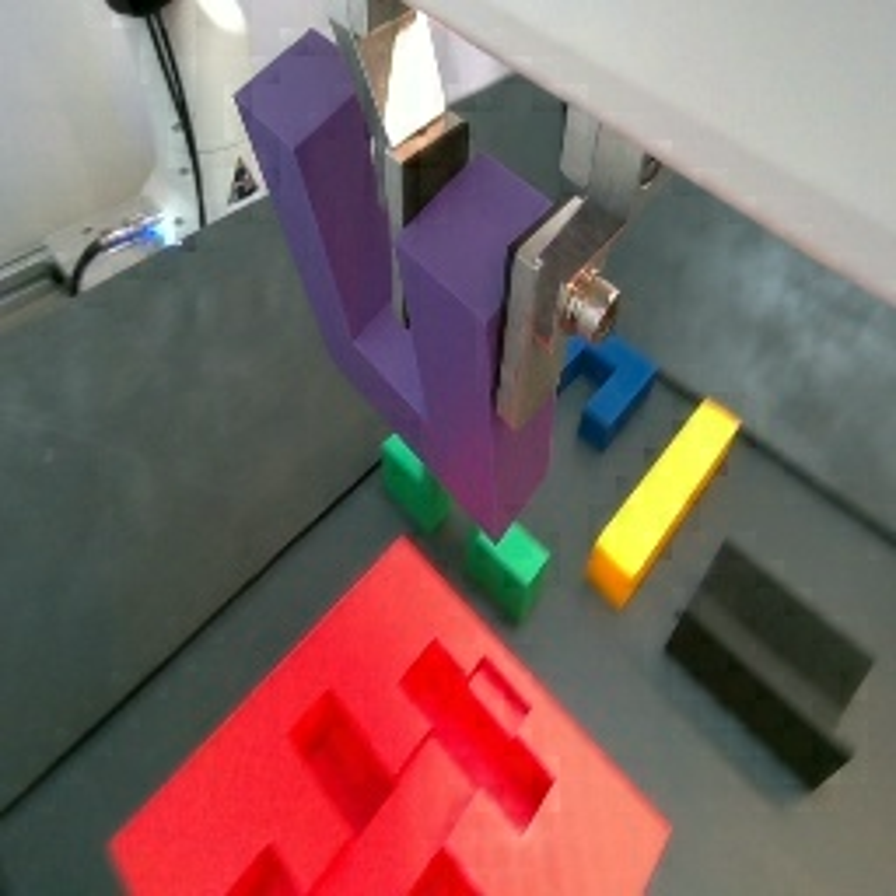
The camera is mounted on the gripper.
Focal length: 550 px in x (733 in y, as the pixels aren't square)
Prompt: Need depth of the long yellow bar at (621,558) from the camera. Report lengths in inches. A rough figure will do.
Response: 17 in

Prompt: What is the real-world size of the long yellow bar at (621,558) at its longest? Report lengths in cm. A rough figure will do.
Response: 20 cm

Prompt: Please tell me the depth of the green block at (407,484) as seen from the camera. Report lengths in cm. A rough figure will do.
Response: 48 cm

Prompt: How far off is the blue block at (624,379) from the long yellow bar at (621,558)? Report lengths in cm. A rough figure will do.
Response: 18 cm

